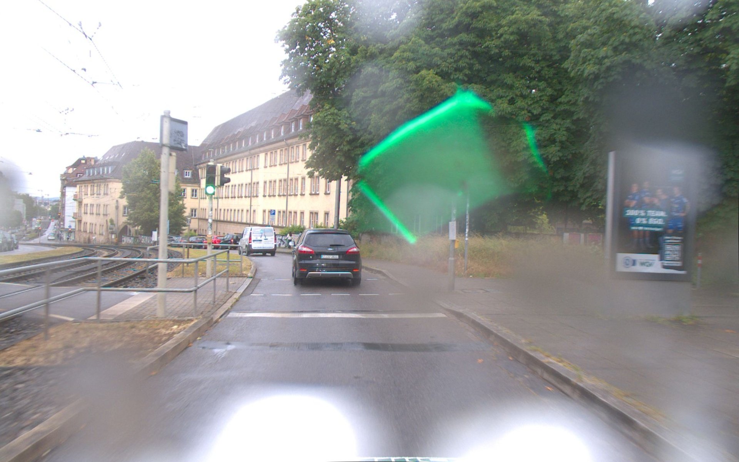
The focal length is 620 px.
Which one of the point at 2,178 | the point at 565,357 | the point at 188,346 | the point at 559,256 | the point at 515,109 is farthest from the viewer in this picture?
the point at 2,178

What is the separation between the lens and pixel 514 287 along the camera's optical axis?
15.5 metres

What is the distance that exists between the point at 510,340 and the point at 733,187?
66.6 feet

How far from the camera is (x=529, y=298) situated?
516 inches

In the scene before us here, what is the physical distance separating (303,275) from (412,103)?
1532 centimetres

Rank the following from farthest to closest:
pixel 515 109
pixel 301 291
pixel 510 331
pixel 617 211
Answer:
pixel 515 109 → pixel 301 291 → pixel 617 211 → pixel 510 331

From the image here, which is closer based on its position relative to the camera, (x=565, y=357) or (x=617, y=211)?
(x=565, y=357)

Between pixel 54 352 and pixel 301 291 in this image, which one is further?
pixel 301 291

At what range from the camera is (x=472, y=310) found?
426 inches

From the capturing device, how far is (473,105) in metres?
30.0

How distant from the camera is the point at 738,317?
10.3 metres

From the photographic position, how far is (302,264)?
15.6 m

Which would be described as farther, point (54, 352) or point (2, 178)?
point (2, 178)

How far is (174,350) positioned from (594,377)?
4.58 m

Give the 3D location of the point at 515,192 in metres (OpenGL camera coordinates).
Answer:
(7.72, 1.83, -34.35)

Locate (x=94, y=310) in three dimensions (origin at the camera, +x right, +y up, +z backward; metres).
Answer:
(-4.65, -1.32, -10.30)

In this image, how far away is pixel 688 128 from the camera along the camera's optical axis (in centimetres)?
2386

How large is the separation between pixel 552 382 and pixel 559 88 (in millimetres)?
27271

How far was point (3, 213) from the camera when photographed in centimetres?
6480

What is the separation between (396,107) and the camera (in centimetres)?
2939

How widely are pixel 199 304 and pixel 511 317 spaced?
5815 millimetres

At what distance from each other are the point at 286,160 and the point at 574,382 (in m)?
75.5

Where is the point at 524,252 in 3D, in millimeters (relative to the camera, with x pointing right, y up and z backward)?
(4865, -776, -20250)
